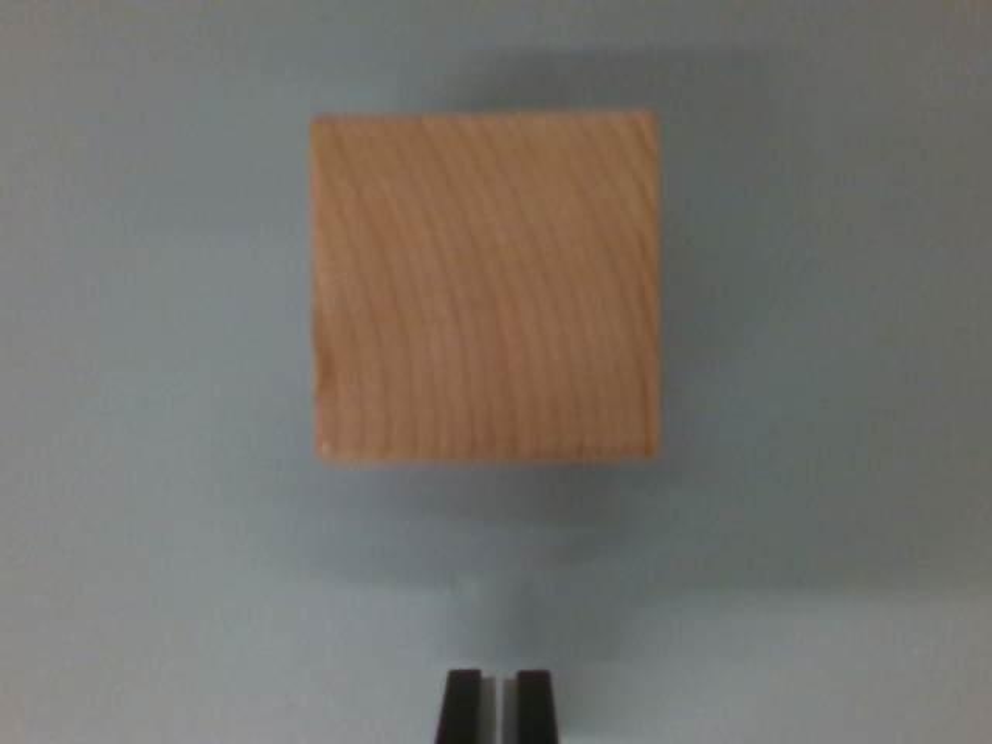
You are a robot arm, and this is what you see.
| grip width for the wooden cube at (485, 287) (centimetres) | 4.3 |
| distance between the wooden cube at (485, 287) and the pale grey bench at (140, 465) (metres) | 0.079 |
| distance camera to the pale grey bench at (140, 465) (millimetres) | 163 |
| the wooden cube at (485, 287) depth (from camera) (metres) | 0.120 |
